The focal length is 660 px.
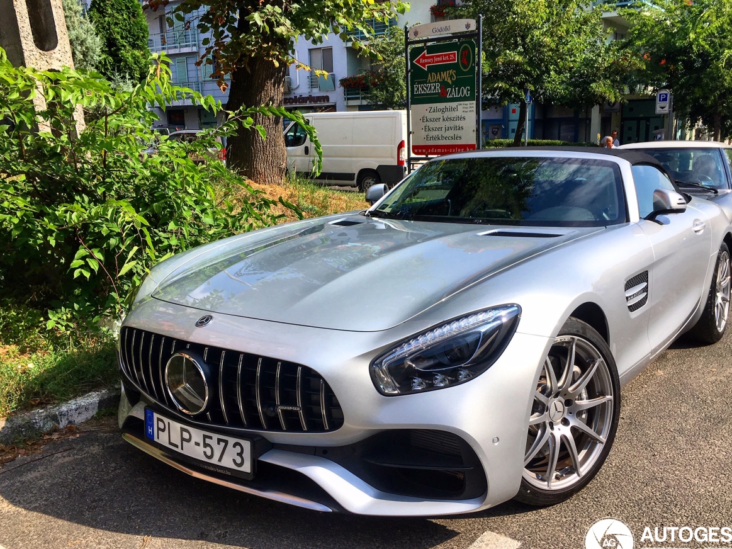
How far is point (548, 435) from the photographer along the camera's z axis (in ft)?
8.51

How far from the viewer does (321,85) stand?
35349mm

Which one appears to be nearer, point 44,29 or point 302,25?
point 44,29

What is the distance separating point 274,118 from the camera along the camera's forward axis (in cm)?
889

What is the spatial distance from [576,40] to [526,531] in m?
22.3

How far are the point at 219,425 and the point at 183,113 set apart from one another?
45.0 m

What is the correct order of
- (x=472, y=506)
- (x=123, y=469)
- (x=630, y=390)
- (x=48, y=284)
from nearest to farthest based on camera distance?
(x=472, y=506)
(x=123, y=469)
(x=630, y=390)
(x=48, y=284)

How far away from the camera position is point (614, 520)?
2593mm

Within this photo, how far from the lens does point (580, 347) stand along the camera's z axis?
2700mm

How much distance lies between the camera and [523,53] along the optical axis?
863 inches

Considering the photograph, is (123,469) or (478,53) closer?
(123,469)

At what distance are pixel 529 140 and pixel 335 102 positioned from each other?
10907mm

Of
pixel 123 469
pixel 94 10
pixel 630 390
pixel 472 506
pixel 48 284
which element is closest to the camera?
pixel 472 506

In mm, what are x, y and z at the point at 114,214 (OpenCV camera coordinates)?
(-1570, -376, 4174)

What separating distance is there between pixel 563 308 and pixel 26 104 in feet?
11.1

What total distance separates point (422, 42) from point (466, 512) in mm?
7923

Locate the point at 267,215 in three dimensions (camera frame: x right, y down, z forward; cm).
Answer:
(-82, -49, 551)

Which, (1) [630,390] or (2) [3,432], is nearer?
(2) [3,432]

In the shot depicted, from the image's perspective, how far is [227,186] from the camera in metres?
6.65

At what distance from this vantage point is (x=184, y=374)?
2.55 metres

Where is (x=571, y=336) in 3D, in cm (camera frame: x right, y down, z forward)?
(81, 24, 260)

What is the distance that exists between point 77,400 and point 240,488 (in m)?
1.70

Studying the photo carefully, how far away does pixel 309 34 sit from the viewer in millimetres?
8470
